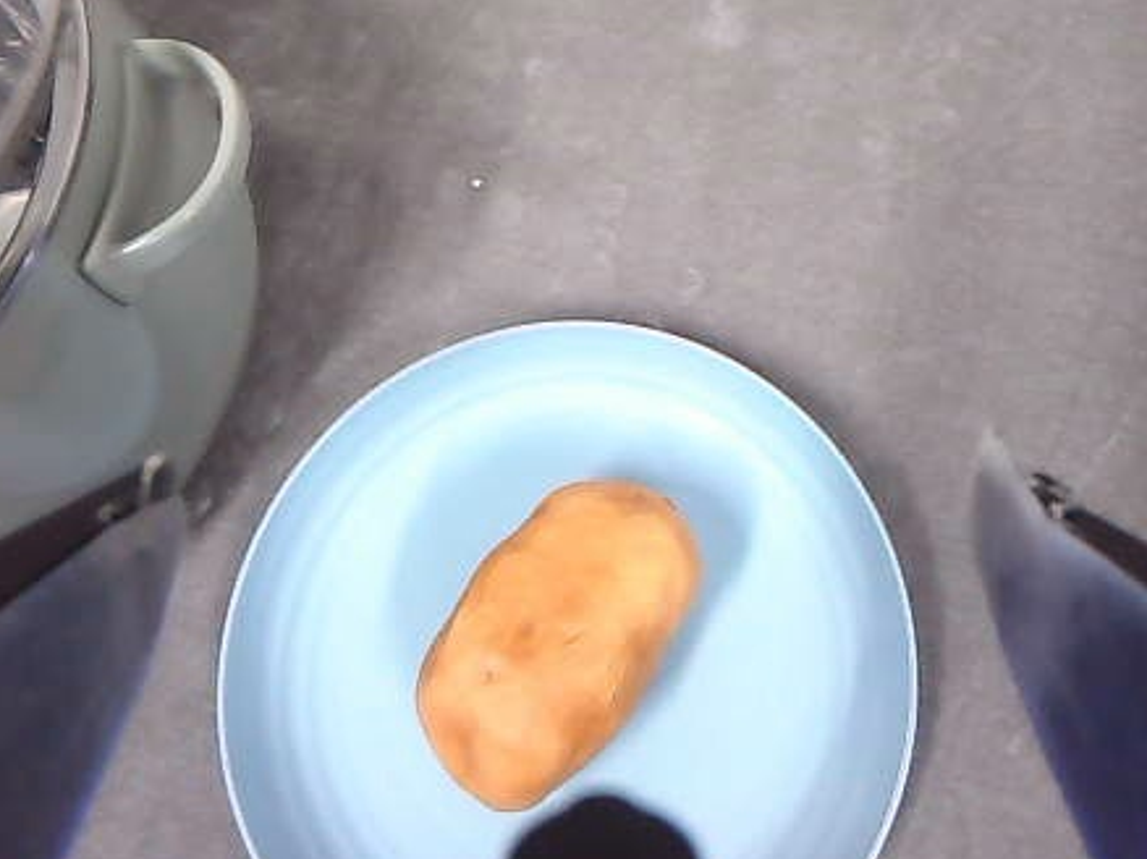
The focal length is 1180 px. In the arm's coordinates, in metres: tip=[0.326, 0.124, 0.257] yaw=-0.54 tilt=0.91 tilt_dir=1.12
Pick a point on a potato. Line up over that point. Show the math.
Potato: at (543, 661)
Spot straight below the gripper: (670, 775)
Error right in the image ≈ -0.031 m
Error up in the image ≈ 0.020 m
Image right, in the arm's axes = (cos(yaw), sin(yaw)) = (cos(-0.54), sin(-0.54)) = (0.858, -0.514)
Image up, in the arm's axes = (-sin(yaw), cos(yaw)) = (0.514, 0.858)
Move = error right * image right + error up * image up = -0.031 * (0.858, -0.514) + 0.020 * (0.514, 0.858) = (-0.016, 0.033) m
Goal = tip + move = (0.326, 0.124) + (-0.016, 0.033) = (0.310, 0.157) m
Length of the move = sqrt((-0.016)^2 + 0.033^2) = 0.037 m
Lined up already (within 0.02 m)? 0.037 >= 0.02, so no
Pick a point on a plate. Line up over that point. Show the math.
Plate: at (763, 745)
Spot straight below the gripper: (670, 775)
Error right in the image ≈ 0.027 m
Error up in the image ≈ 0.008 m
Image right, in the arm's axes = (cos(yaw), sin(yaw)) = (cos(-0.54), sin(-0.54)) = (0.858, -0.514)
Image up, in the arm's axes = (-sin(yaw), cos(yaw)) = (0.514, 0.858)
Move = error right * image right + error up * image up = 0.027 * (0.858, -0.514) + 0.008 * (0.514, 0.858) = (0.027, -0.007) m
Goal = tip + move = (0.326, 0.124) + (0.027, -0.007) = (0.353, 0.117) m
Length of the move = sqrt(0.027^2 + (-0.007)^2) = 0.028 m
Lined up already (within 0.02 m)? 0.028 >= 0.02, so no
